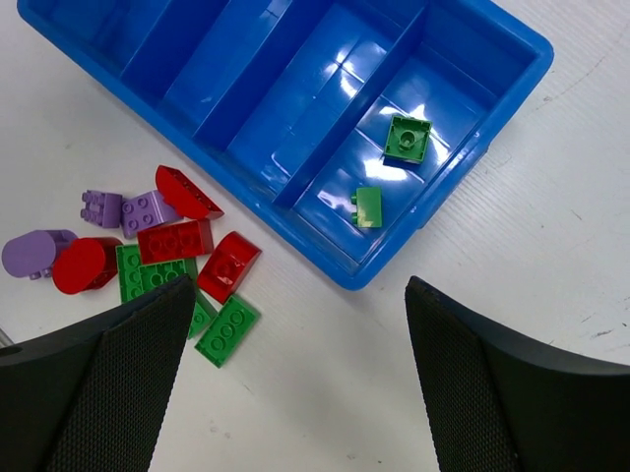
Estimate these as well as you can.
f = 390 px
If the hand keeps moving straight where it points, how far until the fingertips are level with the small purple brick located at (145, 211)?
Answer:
0.164 m
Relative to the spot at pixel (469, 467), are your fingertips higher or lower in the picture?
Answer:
Higher
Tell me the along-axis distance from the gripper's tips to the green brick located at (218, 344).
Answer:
0.070 m
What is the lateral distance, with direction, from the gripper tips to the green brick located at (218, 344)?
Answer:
Left by 0.085 m
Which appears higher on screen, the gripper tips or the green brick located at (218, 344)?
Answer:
The gripper tips
